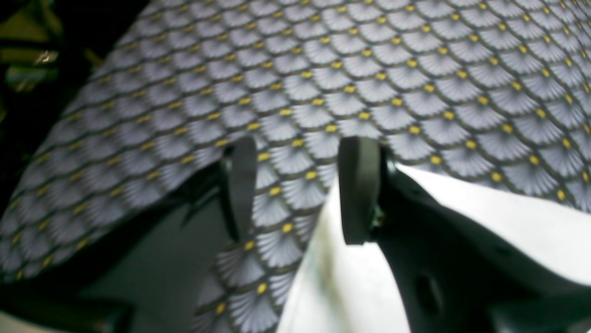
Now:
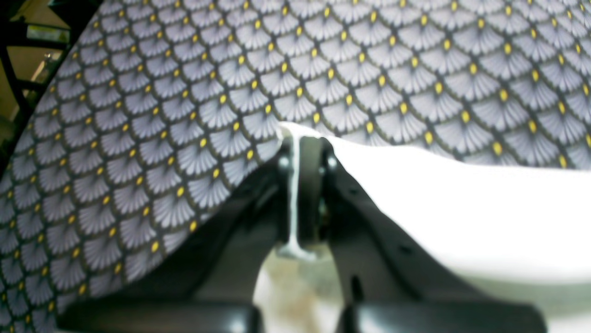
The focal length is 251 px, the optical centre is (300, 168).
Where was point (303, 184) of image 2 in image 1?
moved
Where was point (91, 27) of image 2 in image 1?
[63, 121]
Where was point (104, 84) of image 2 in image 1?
[70, 209]
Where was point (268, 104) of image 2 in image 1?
[264, 282]
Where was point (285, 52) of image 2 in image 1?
[291, 207]
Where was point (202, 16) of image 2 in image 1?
[195, 132]
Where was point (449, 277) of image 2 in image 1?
on the gripper
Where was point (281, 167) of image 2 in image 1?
moved
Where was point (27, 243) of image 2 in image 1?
out of view
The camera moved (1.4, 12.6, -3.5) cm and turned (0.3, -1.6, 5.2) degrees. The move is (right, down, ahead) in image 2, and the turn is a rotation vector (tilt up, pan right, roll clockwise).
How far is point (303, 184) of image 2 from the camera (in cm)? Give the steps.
Same point in image 1: it moved, so can't triangulate
Depth ≈ 10.4 cm
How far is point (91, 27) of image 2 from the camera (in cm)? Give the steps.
Same point in image 1: (63, 121)
Lens distortion: small
Without the rotation = (63, 121) rotated by (-0.3, 1.6, -5.2) degrees = (73, 144)
Disparity in y = 144 − 27 = 117 px
Pixels from centre = 144 − 168 = -24 px
Depth = (focal length × move down − pixels from centre × move ahead) ÷ disparity = (251 × 12.6 − (-24) × (-3.5)) ÷ 117 = (3162.6 − 84) ÷ 117 = 3078.6 ÷ 117 = 26.3 cm
